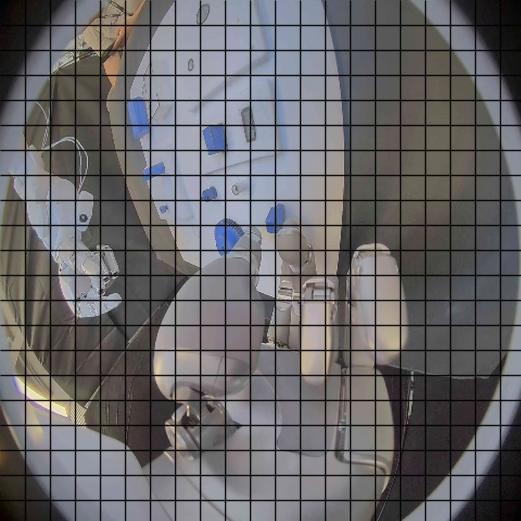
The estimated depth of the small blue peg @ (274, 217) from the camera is 13cm.
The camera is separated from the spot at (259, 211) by 16cm.
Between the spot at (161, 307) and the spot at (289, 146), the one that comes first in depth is the spot at (289, 146).
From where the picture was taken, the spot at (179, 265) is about 47cm away.
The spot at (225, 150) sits 13cm from the camera.
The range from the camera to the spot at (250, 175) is 14cm.
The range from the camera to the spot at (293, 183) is 12cm.
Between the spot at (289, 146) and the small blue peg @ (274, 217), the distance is 5cm.
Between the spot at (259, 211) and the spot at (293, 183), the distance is 5cm.
